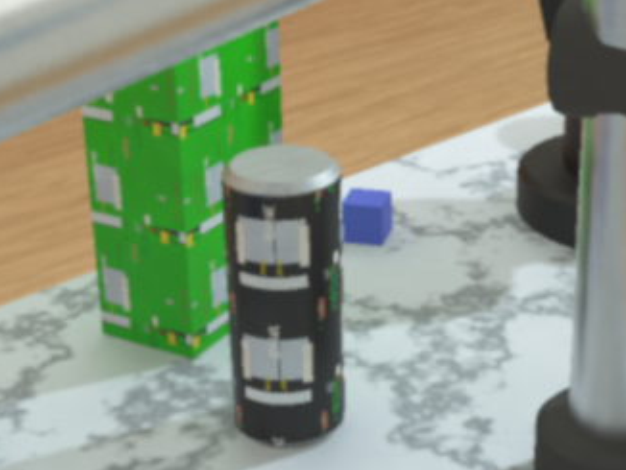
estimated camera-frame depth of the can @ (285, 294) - 586 millimeters
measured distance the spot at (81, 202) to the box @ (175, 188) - 2312 millimeters
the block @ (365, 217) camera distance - 814 millimeters
